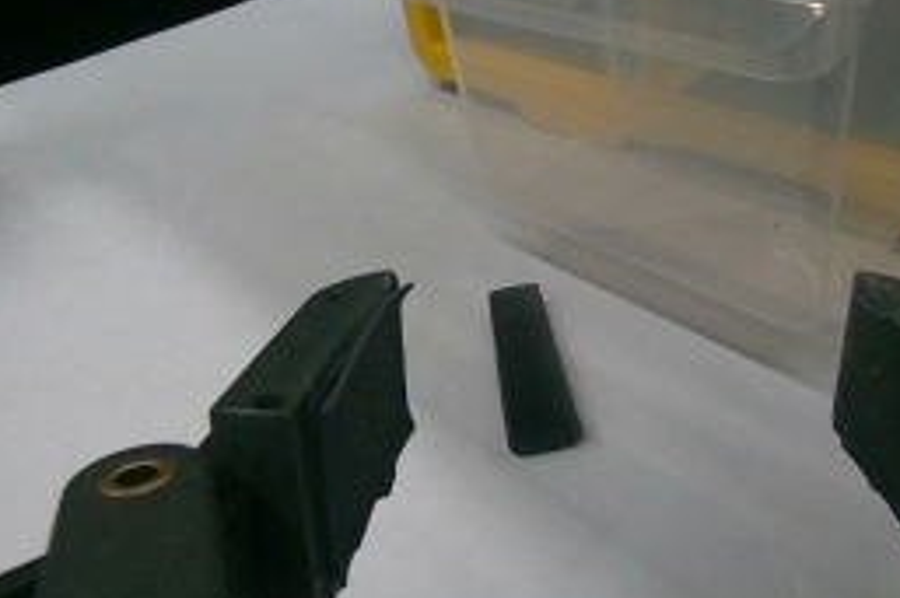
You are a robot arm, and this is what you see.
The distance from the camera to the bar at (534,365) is 8 in.
